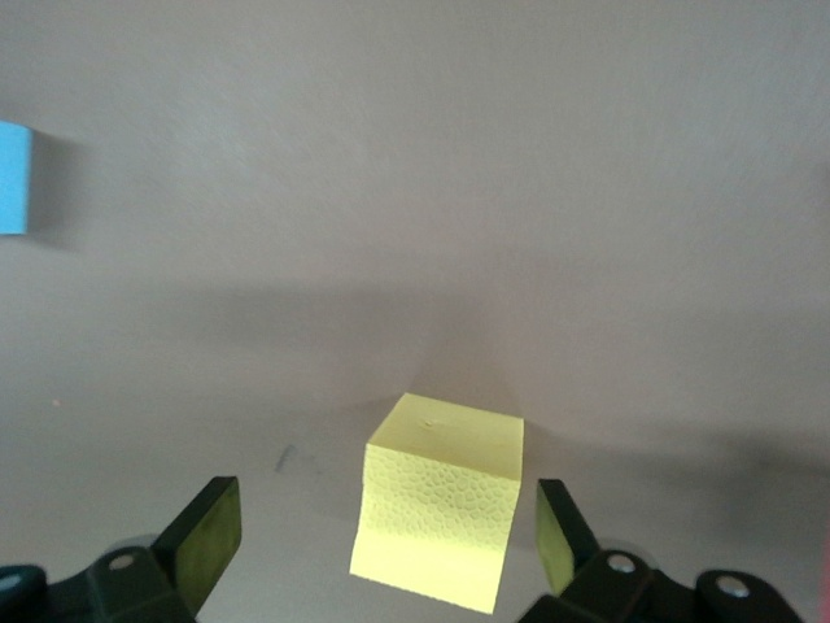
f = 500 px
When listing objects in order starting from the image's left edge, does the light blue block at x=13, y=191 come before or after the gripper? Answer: Before.
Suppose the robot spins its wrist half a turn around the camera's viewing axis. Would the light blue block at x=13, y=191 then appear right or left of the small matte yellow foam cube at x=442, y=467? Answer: Right.
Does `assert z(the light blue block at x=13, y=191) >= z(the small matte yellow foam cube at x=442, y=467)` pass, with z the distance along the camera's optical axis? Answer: Yes.
